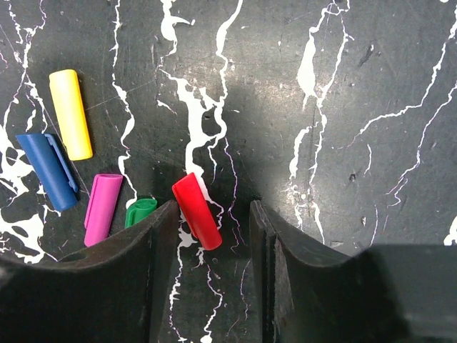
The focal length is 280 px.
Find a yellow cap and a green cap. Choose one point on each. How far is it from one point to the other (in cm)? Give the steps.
Yellow cap: pixel (64, 85), depth: about 12.8 cm
Green cap: pixel (141, 207), depth: about 14.4 cm
Gap across the image: about 6.6 cm
Depth gap = 14.4 - 12.8 = 1.6 cm
Straight-line distance = sqrt(gap across the image^2 + depth gap^2) = sqrt(6.6^2 + 1.6^2) = 6.8 cm
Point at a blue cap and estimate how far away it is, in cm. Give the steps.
Pixel: (40, 146)
Opposite edges: (33, 134), (70, 207)
Apparent span = sqrt((70 - 33)^2 + (207 - 134)^2) = 82 px
Physical span: about 3.9 cm
Depth = focal length * physical span / apparent span = 280 * 3.9 / 82 = 13.3 cm
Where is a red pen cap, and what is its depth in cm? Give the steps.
Pixel: (186, 189)
Opposite edges: (181, 179), (213, 249)
Apparent span = sqrt((213 - 181)^2 + (249 - 179)^2) = 77 px
Physical span: about 4.1 cm
Depth = focal length * physical span / apparent span = 280 * 4.1 / 77 = 14.9 cm
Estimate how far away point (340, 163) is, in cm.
14.7
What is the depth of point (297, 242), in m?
0.088
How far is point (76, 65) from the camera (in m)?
0.136
